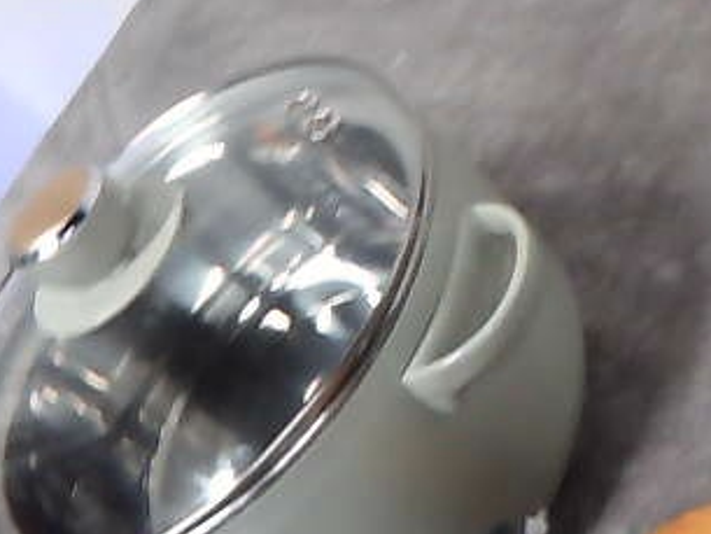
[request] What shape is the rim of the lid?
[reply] Round
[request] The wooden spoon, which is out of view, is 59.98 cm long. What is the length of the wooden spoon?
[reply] 59.98 cm
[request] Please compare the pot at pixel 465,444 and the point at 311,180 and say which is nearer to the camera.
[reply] pot at pixel 465,444
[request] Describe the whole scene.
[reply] A pale grey-green pot with a glass lid appears tilted in the view, resting on a mottled grey surface. The lid has a metal rim and a knob, and bright reflections show in the glass. A bit of something orange peeks in at the lower right corner, and the upper left corner is a pale bluish white.
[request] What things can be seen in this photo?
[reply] A pot with a side handle, a glass lid with a knob, a grey surface, and part of something orange.
